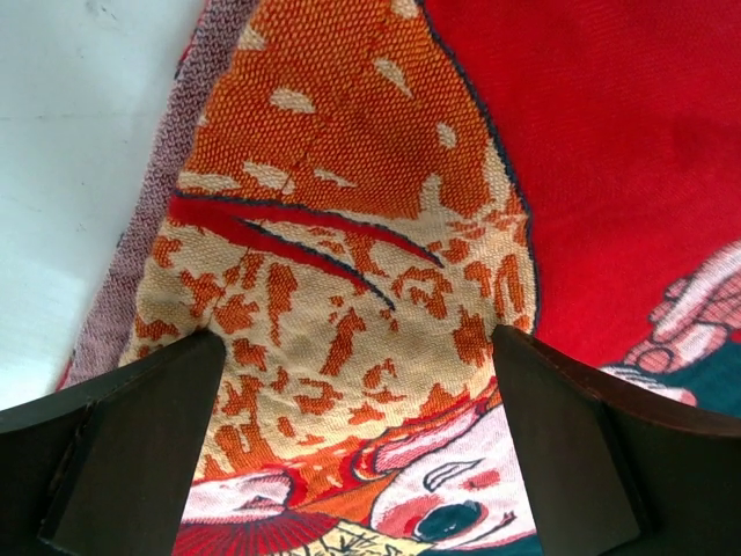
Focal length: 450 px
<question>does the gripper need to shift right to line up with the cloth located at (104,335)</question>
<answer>No</answer>
